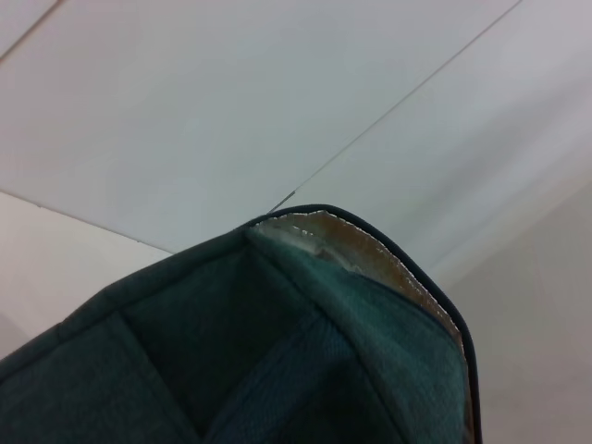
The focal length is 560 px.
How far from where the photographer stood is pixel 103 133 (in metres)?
0.430

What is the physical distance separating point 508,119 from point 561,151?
1.183 ft

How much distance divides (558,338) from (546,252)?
232 mm

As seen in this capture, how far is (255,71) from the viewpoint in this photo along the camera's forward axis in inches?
18.44

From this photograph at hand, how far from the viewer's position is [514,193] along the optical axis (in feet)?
3.932

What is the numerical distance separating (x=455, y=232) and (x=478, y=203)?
0.322ft

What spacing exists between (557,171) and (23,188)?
44.77 inches

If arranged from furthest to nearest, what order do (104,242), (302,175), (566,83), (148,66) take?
1. (566,83)
2. (302,175)
3. (104,242)
4. (148,66)

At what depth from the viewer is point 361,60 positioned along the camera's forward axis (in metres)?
0.536

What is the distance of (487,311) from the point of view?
5.180 ft

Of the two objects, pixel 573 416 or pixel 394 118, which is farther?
pixel 573 416

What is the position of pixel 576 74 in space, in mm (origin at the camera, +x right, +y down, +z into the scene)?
(438, -229, 871)

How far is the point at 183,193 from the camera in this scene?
21.45 inches

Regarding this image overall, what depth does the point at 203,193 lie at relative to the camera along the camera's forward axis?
0.563m

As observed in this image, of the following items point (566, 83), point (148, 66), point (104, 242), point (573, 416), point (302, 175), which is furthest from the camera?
point (573, 416)

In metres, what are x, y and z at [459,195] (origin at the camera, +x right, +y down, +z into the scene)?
(0.299, -0.050, 1.002)

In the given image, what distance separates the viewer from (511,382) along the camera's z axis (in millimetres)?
1552

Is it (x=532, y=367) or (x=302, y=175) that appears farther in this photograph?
(x=532, y=367)

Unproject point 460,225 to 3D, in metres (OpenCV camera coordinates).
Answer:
(0.345, 0.003, 1.153)

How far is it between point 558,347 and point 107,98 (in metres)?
1.482

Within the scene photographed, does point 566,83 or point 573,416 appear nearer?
point 566,83

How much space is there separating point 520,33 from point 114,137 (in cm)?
49.5

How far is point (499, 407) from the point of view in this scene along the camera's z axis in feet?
5.093
